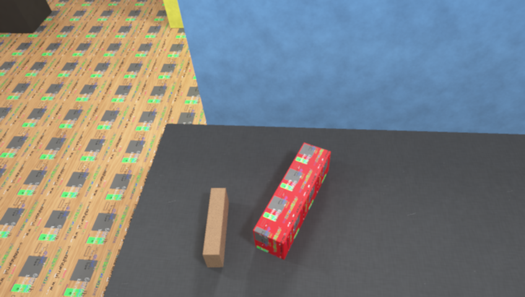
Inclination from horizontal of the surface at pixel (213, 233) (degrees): 0
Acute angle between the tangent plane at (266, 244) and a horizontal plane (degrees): 90
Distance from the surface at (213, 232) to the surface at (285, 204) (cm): 13.4
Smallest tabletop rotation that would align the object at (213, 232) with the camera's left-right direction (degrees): 89
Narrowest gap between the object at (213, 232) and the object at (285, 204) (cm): 5.6
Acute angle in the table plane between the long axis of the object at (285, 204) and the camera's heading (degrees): 31
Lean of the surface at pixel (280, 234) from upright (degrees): 90
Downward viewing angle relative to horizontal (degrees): 49
